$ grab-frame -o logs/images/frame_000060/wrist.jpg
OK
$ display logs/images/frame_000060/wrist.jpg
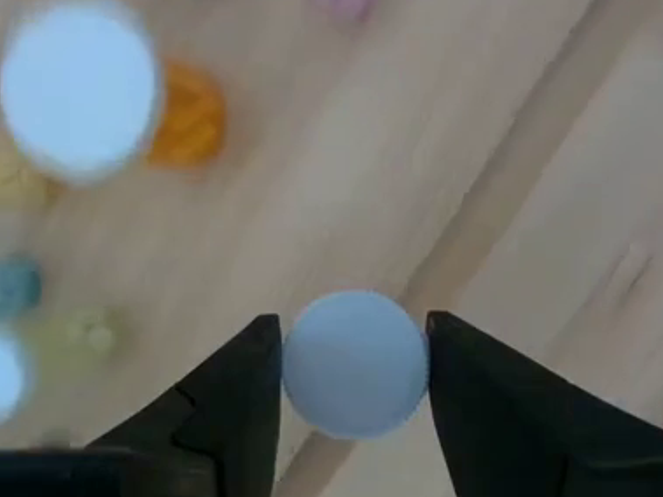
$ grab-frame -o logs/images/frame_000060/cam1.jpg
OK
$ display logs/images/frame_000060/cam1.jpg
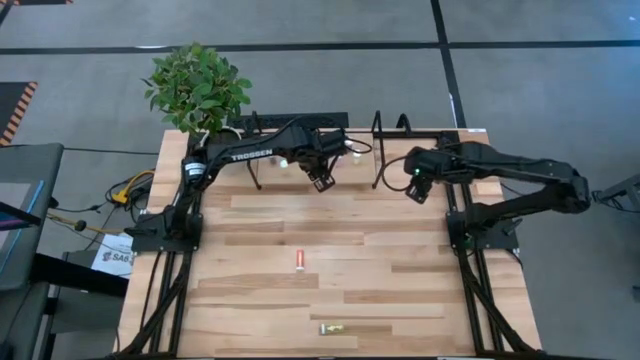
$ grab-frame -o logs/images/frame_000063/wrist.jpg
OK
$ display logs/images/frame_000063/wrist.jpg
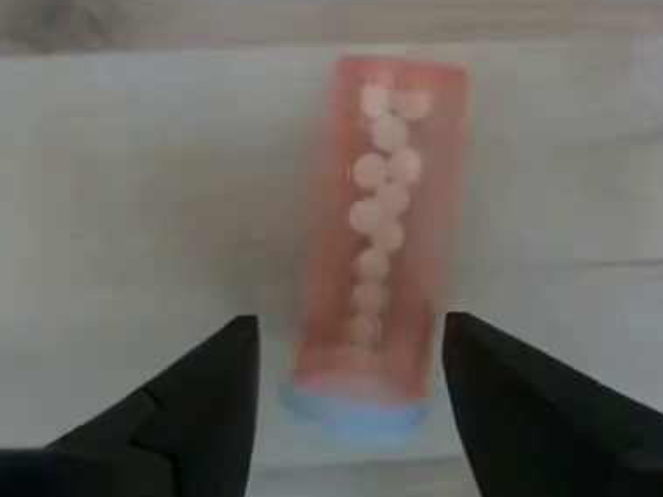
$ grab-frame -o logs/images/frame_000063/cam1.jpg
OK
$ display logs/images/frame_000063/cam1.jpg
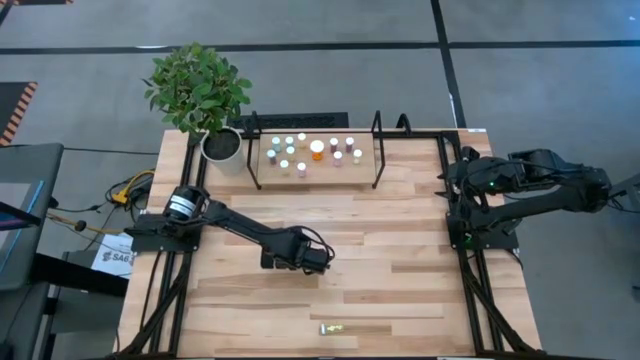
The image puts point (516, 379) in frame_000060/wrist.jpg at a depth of 3 inches.
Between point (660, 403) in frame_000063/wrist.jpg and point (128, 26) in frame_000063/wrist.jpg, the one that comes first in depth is point (128, 26) in frame_000063/wrist.jpg.
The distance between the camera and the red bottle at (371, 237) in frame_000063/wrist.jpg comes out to 4 inches.
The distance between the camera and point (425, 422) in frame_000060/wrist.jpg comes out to 10 inches.
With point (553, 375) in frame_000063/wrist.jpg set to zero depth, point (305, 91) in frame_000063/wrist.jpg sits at 1 inch.
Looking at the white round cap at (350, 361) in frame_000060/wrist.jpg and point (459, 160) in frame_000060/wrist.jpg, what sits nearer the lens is the white round cap at (350, 361) in frame_000060/wrist.jpg.
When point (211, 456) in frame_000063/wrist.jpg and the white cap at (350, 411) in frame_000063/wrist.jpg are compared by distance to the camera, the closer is point (211, 456) in frame_000063/wrist.jpg.
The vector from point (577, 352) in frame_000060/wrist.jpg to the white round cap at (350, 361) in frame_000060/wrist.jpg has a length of 7 inches.
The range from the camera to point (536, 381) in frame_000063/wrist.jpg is 3 inches.
